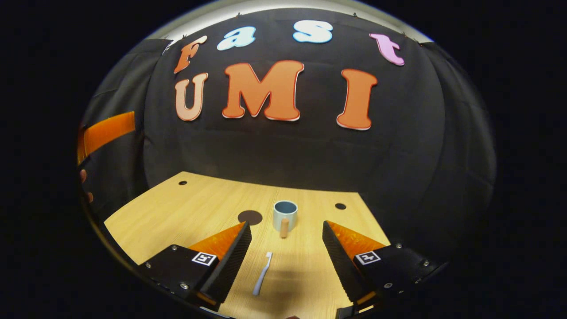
Q1. Would a ruler show the cup at column 285, row 214 as wider than 10 cm? Return a boolean.
A1. false

Q2. Distance of the coaster at column 249, row 217 from the lens? Report lengths in cm.
A2. 48.2

